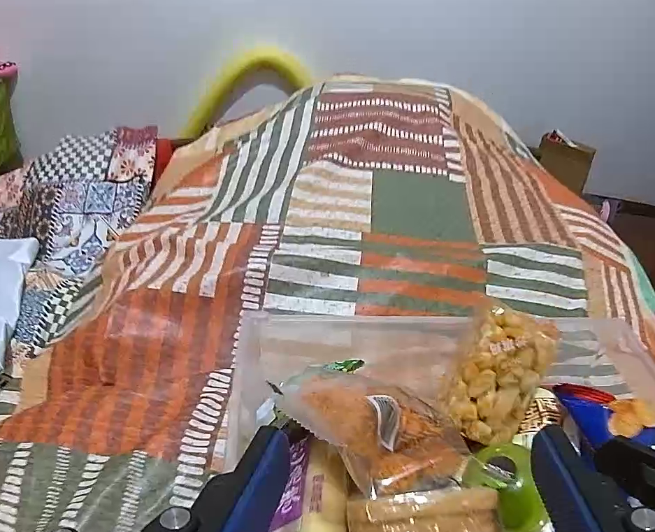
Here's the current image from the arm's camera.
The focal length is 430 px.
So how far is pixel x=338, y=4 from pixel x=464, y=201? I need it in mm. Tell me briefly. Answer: Straight line: 1113 mm.
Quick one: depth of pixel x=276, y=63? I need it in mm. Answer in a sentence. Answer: The depth is 1339 mm.
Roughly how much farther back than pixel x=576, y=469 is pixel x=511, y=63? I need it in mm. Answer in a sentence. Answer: My estimate is 1293 mm.
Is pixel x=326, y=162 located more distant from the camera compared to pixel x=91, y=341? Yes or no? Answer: yes
